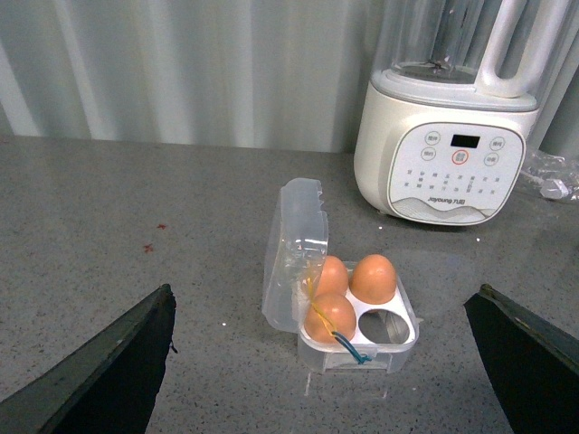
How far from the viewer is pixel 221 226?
472mm

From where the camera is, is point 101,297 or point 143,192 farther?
point 143,192

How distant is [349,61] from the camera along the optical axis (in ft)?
2.045

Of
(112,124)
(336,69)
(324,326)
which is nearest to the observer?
(324,326)

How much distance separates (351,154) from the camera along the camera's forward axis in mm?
721

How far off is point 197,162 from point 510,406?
633mm

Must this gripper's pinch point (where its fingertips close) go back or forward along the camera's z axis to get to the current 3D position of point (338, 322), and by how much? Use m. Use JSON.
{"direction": "forward", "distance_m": 0.176}

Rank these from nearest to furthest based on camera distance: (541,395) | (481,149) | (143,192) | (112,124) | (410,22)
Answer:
(541,395) < (481,149) < (410,22) < (143,192) < (112,124)

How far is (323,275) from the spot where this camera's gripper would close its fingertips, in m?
0.219

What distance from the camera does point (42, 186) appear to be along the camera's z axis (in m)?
0.547

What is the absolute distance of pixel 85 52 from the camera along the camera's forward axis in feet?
2.058

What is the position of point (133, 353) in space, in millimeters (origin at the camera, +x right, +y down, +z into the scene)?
(-33, 28, 77)

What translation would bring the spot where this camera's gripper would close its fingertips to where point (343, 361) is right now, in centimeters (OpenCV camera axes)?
(3.5, 9.2, 19.2)

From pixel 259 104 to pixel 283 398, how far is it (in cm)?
53.1

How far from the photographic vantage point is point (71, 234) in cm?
44.4

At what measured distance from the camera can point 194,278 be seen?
383mm

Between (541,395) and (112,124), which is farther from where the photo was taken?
(112,124)

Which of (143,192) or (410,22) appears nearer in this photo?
(410,22)

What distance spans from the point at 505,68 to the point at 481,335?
17.47 inches

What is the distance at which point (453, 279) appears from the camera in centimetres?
40.7

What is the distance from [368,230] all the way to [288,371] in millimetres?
245

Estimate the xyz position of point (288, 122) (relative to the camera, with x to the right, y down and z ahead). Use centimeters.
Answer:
(-0.2, -18.9, 68.4)

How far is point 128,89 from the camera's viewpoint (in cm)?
66.0

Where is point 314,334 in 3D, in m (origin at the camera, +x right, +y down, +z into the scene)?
(0.020, 0.088, 0.283)

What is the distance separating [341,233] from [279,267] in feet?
0.798

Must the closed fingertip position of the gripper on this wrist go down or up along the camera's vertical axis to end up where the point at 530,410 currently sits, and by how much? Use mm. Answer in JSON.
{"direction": "down", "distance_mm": 20}

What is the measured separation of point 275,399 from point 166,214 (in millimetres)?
306
